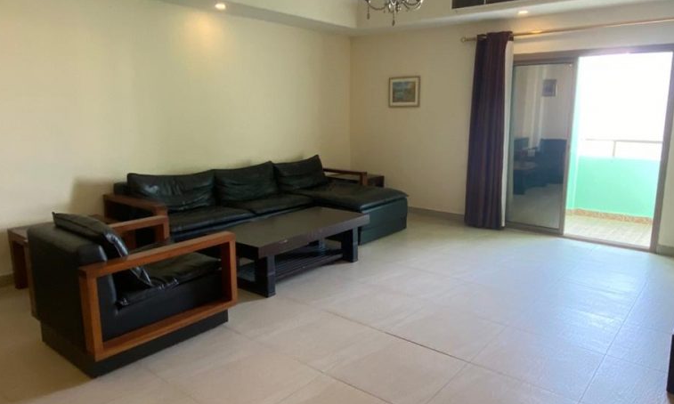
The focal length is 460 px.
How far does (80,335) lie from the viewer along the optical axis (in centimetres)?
251

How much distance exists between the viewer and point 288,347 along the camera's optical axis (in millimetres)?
2814

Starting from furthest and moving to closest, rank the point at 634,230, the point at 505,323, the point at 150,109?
1. the point at 634,230
2. the point at 150,109
3. the point at 505,323

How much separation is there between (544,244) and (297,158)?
3270 mm

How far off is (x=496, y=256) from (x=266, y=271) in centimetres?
233

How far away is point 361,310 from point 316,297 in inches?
16.3

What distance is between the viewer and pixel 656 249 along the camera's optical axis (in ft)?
15.0

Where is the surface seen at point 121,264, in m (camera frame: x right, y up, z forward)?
(-1.14, -0.33, 2.48)

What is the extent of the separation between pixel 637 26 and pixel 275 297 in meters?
4.30

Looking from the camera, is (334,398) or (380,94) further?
(380,94)

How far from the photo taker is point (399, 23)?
5.53 m

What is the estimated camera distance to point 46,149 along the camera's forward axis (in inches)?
155

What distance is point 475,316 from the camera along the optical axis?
10.5 ft

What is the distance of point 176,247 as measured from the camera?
278 centimetres

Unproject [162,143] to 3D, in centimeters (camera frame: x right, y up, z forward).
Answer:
(-179, 60, 476)

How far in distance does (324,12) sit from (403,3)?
2.33 m

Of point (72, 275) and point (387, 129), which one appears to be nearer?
point (72, 275)

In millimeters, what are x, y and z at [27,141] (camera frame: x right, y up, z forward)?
(-2523, 492, 3814)

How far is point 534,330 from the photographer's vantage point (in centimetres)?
299

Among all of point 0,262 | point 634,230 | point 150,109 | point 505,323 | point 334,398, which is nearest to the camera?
point 334,398

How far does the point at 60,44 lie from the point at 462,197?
15.2ft

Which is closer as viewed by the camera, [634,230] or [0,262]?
[0,262]

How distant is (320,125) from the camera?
648 cm
